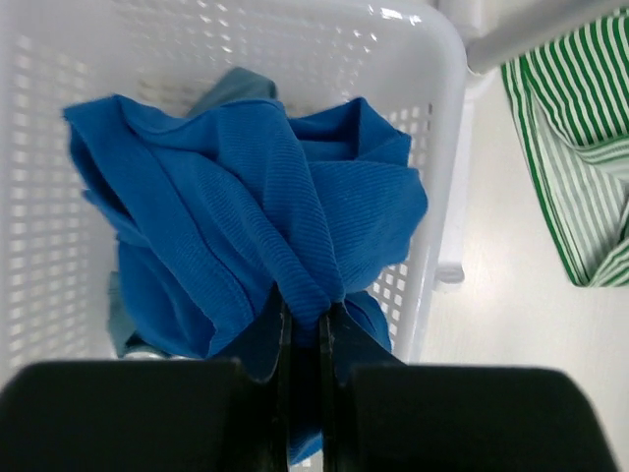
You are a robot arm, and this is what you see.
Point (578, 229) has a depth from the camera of 36.4 cm.
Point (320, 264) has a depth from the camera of 11.8 cm.
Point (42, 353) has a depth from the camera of 25.7 cm.
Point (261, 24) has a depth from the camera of 23.4 cm.
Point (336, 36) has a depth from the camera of 23.7 cm.
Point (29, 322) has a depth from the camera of 24.2 cm.
